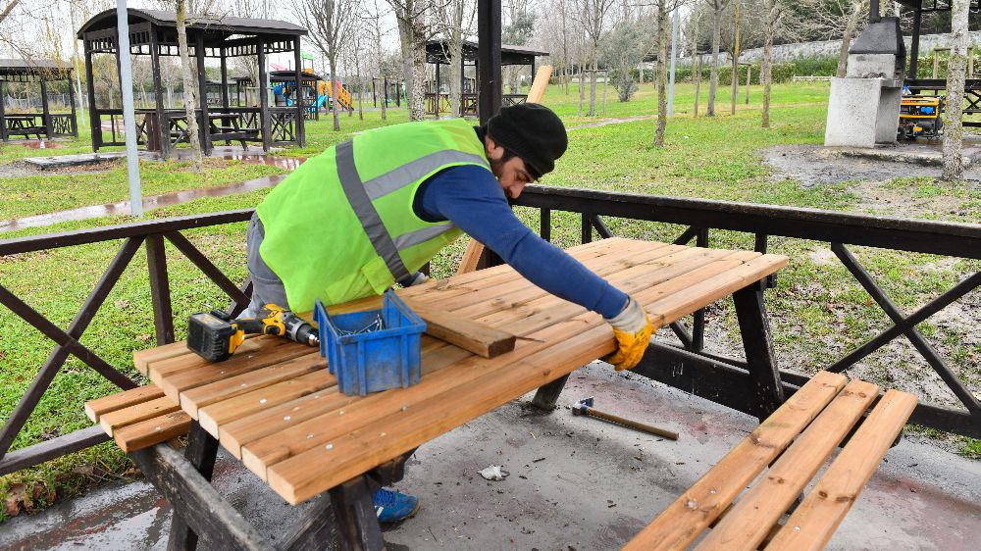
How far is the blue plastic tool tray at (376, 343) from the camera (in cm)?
178.4
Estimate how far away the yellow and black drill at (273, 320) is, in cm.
205.1
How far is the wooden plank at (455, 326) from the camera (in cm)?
215.4
